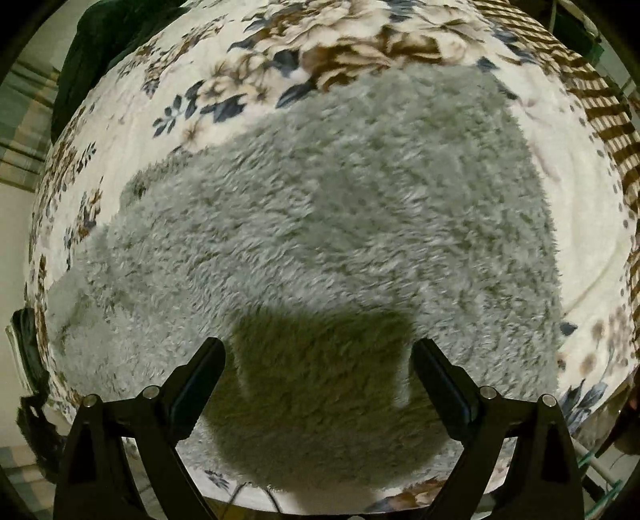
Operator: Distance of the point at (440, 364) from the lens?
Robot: ~78 mm
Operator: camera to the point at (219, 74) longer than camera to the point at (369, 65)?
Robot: Yes
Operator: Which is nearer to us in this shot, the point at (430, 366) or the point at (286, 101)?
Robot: The point at (430, 366)
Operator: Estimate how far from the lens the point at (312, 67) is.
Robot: ~176 mm
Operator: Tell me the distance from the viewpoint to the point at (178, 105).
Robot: ~228 mm
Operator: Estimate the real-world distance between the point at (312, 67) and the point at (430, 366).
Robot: ~246 mm
